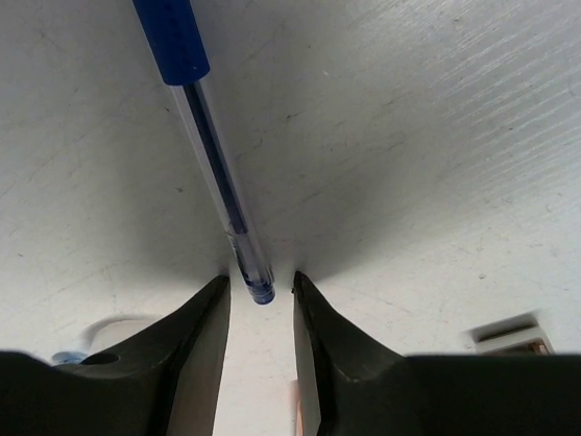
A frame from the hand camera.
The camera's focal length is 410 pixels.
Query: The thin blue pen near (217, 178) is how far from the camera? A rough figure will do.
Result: 0.11 m
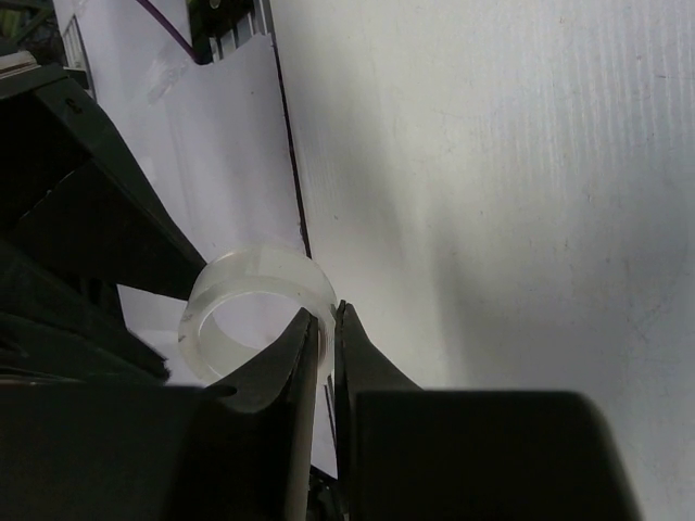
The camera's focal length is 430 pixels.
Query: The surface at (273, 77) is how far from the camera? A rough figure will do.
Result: 0.33 m
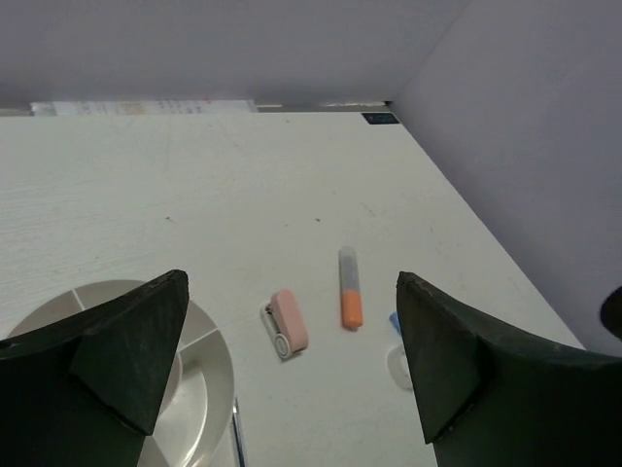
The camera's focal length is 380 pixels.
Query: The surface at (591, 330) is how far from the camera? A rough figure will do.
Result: 0.71 m
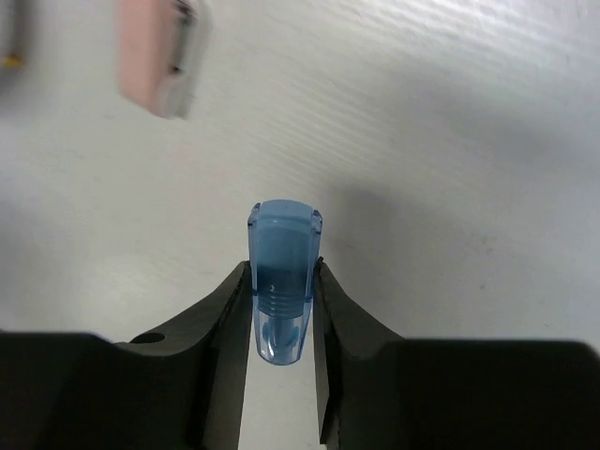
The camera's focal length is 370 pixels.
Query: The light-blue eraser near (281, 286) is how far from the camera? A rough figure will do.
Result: 0.14 m
